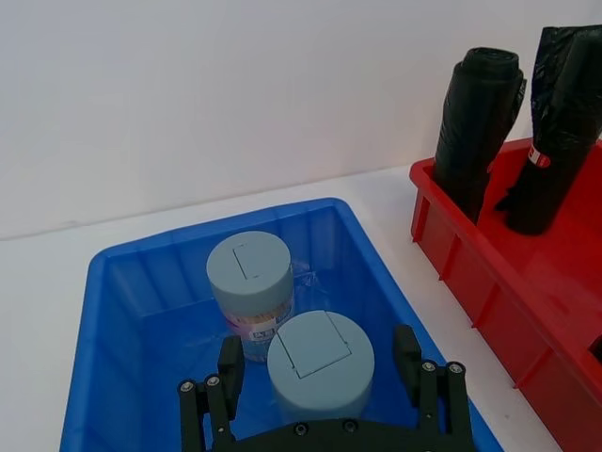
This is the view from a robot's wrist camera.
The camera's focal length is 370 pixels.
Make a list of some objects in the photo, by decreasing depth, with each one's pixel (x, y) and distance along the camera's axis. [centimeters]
blue plastic bin: [151, 321], 27.3 cm
black plastic bag roll: [566, 100], 25.9 cm
black plastic bag roll: [483, 100], 22.8 cm
jar with grey lid: [249, 274], 20.3 cm
red plastic bin: [536, 302], 20.2 cm
jar with grey lid: [321, 364], 16.4 cm

